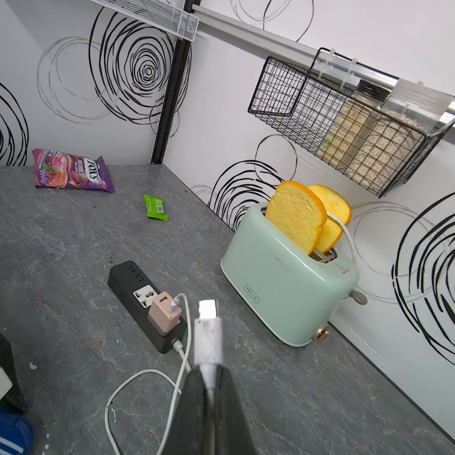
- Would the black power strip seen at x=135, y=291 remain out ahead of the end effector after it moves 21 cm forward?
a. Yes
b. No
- a. Yes
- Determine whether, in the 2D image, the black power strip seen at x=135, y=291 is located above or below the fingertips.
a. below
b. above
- b. above
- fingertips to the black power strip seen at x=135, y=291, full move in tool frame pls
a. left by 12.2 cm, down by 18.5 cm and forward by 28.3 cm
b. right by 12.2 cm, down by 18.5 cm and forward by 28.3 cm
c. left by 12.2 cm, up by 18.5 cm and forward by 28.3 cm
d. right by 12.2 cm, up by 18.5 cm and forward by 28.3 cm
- a. left by 12.2 cm, down by 18.5 cm and forward by 28.3 cm
